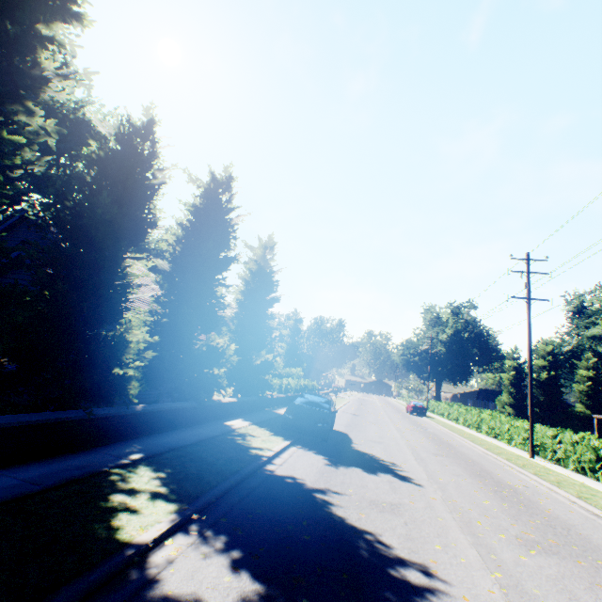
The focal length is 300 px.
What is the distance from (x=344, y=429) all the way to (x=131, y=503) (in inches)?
514

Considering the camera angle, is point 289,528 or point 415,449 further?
point 415,449

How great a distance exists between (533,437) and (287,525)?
19.5 meters

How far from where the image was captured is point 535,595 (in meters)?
4.04

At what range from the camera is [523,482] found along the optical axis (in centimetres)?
1070

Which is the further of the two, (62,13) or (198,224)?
(198,224)

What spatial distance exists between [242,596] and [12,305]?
5691mm

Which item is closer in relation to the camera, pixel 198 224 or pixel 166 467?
pixel 166 467

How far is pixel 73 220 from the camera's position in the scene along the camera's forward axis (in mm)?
7664

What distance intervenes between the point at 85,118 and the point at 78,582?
1401cm

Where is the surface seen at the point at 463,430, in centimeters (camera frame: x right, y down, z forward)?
(1397, 1114, 2592)

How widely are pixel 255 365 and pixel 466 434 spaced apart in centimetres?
1752

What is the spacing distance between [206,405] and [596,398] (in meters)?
56.4

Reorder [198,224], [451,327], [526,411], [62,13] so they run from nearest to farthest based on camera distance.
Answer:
[62,13], [198,224], [526,411], [451,327]

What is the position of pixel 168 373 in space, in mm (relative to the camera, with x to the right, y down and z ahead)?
(-4655, 2568, 10602)

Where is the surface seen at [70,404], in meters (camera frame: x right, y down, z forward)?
(-5.09, 2.29, 6.63)

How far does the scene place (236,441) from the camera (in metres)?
9.16

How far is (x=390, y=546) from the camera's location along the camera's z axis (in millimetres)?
4711

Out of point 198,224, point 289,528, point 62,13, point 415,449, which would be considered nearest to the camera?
point 289,528

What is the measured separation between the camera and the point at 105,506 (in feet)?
14.0

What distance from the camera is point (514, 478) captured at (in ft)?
36.3

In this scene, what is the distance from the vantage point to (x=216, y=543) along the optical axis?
405cm

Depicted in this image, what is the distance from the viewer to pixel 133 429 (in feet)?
26.0
